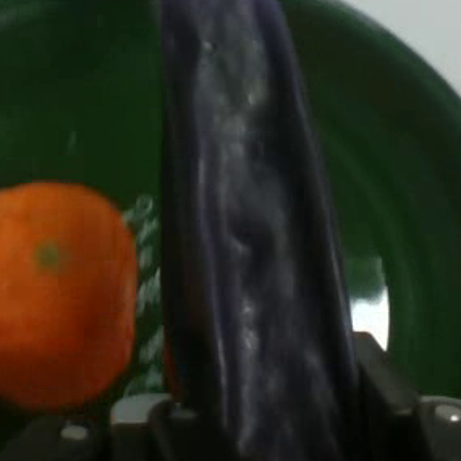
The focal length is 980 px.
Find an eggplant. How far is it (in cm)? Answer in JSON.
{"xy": [251, 272], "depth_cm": 16.3}
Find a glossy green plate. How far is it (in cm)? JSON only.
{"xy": [29, 78], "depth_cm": 33.1}
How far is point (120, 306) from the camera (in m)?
0.264
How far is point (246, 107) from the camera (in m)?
0.173
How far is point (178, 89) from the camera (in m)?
0.174
